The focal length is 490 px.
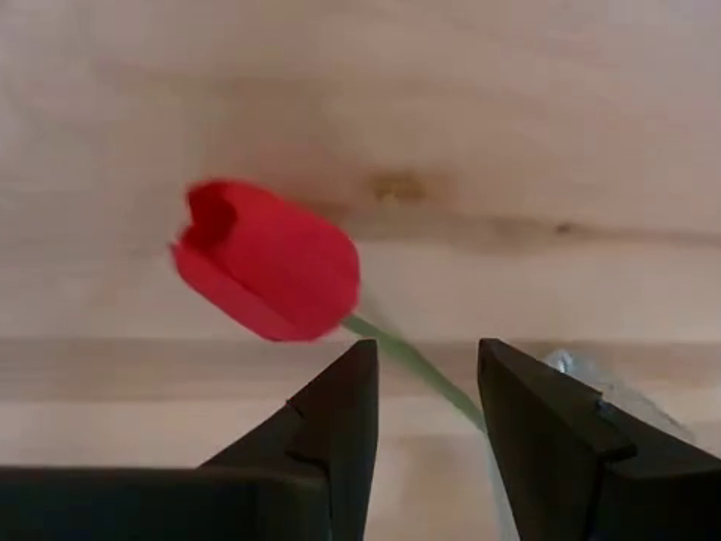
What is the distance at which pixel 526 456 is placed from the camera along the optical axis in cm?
7.5

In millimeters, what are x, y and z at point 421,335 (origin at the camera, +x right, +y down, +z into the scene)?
(21, 23, 168)

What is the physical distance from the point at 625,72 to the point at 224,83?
10.6 cm

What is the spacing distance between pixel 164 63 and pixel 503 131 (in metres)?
0.088

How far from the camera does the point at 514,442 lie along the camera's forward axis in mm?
80

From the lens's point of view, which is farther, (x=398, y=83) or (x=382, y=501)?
(x=382, y=501)

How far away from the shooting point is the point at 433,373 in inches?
6.99

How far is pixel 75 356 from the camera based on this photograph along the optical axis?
0.508 ft

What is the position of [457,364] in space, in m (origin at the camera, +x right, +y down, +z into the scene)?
(0.036, 0.035, 0.177)

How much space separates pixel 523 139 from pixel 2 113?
0.431 feet

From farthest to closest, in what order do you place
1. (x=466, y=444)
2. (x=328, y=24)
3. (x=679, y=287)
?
1. (x=466, y=444)
2. (x=679, y=287)
3. (x=328, y=24)

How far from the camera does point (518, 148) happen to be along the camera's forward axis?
137 mm

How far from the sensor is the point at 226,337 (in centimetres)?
15.8

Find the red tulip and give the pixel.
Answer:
(268, 260)

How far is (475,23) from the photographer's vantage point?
119 millimetres

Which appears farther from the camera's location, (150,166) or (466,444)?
(466,444)

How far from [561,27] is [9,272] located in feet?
0.530

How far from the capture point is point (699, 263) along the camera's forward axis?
167mm
